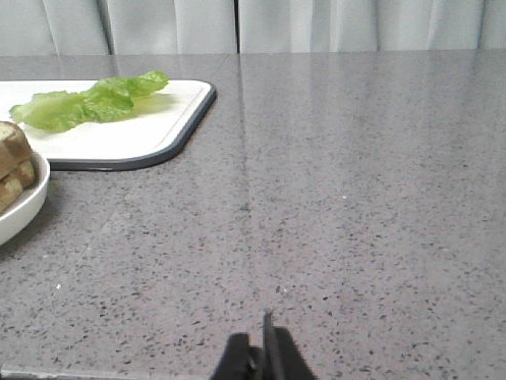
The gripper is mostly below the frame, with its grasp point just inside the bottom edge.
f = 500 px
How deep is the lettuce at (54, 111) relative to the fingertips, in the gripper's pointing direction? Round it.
Roughly 35 centimeters

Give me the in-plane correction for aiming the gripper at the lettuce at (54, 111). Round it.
Left: 18 centimeters; up: 1 centimeter

